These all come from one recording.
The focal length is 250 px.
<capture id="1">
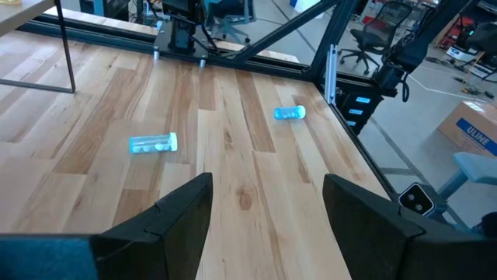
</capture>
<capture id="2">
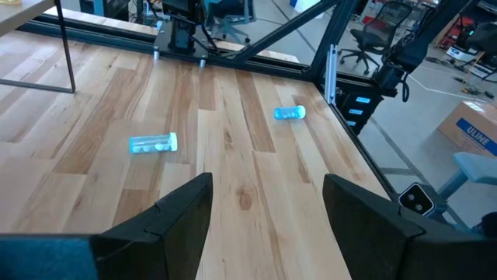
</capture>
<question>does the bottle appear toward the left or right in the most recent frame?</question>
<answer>left</answer>
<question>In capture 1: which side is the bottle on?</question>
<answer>left</answer>
